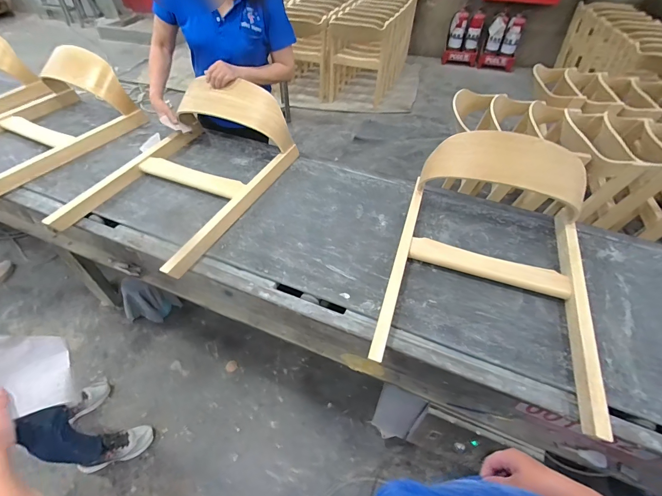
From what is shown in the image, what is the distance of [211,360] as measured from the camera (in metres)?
1.523

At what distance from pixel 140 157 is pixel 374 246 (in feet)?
3.133

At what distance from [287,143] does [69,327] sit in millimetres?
1353

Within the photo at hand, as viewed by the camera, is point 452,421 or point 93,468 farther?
point 93,468

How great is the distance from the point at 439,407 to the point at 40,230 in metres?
1.601

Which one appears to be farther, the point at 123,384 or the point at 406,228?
the point at 123,384

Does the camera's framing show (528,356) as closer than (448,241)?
Yes

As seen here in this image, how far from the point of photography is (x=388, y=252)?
102.2 centimetres

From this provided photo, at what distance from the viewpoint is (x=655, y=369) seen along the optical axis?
0.780 metres

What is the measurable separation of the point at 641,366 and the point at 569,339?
0.166 metres

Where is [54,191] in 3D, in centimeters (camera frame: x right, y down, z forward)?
(-100.0, -20.5, 120.0)

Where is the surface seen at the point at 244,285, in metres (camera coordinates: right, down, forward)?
(-0.244, 0.107, 0.938)

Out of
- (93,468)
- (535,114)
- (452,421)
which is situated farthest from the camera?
(535,114)

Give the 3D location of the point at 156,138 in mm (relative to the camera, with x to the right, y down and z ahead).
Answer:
(-743, -467, 1401)

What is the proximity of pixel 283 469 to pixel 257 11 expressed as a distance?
5.581 ft

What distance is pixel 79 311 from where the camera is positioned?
1.620m

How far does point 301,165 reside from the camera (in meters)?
1.330

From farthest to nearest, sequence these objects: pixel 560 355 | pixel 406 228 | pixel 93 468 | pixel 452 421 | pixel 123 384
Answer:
pixel 123 384, pixel 93 468, pixel 406 228, pixel 452 421, pixel 560 355

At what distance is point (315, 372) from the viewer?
1501 mm

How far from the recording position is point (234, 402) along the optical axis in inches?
54.89

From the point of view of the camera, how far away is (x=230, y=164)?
1.328 meters

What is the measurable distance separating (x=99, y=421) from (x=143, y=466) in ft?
0.945

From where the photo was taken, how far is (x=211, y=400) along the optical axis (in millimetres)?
1400
